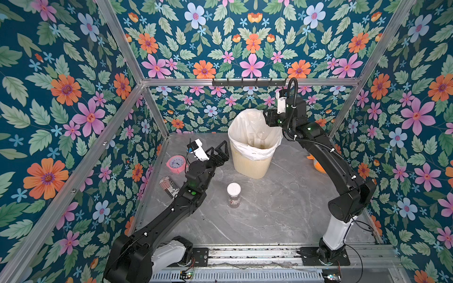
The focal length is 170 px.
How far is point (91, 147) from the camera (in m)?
0.651
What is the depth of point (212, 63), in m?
0.880
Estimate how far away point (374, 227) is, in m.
0.880
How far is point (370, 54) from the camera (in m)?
0.853
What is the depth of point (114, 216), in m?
0.778
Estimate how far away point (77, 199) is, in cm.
60.8
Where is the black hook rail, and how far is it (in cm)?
(228, 83), 94.5 cm
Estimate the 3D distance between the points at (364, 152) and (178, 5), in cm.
113.6
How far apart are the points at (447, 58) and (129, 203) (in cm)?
141.1
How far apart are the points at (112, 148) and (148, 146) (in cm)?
29.7
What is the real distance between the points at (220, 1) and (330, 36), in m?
0.511
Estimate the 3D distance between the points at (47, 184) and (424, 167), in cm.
126.4
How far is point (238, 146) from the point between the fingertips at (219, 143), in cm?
8.7
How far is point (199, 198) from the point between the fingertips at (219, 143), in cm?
25.4
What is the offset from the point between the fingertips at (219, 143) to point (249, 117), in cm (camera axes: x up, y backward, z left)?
15.1, -18.2, -13.9
